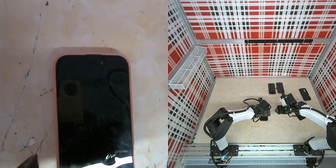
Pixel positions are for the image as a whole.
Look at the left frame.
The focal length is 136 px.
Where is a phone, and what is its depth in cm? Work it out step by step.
Position in the image: (93, 114)
Edge pixels: (56, 130), (133, 126)
Size in pixels = √((133 − 56)² + (130 − 126)²) = 77 px
True size ≈ 7.6 cm
Depth = focal length × true size ÷ size in pixels = 136 × 7.6 ÷ 77 = 13.4 cm
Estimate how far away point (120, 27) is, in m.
0.147
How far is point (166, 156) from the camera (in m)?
0.156
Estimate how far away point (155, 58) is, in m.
0.156
